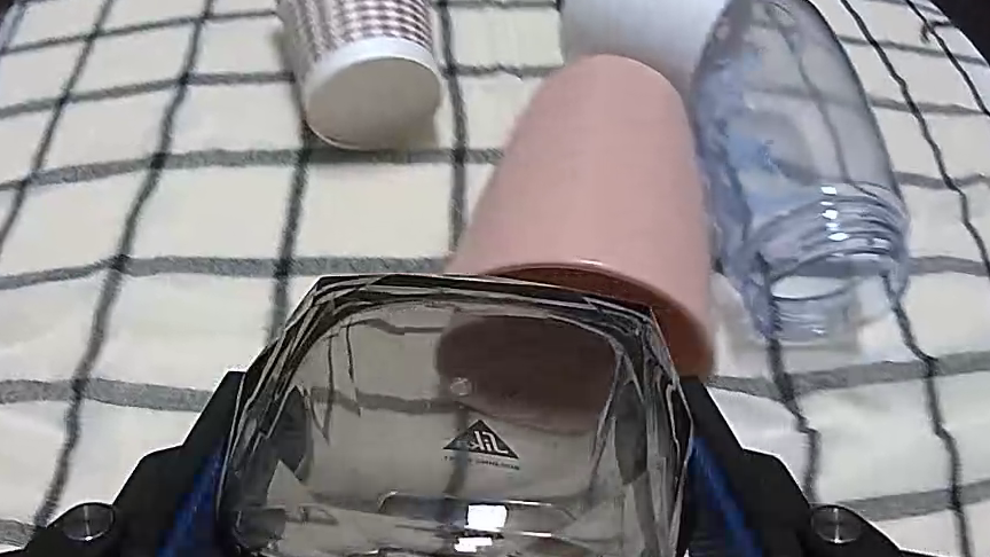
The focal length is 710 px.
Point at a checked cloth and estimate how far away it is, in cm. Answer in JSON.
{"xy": [127, 208], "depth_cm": 25.0}
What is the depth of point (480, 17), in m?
0.34
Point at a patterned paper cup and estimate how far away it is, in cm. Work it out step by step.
Pixel: (356, 16)
Edge pixels: (292, 67), (433, 39)
Apparent span = √((433 - 292)² + (67 - 39)²) = 144 px
Real span ≈ 5.3 cm
Distance = focal length · real span / apparent span = 710 · 5.3 / 144 = 26.1 cm
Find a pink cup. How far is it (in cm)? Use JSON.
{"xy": [592, 202], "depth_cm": 16.8}
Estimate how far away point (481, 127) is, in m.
0.29
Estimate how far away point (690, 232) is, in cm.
17.7
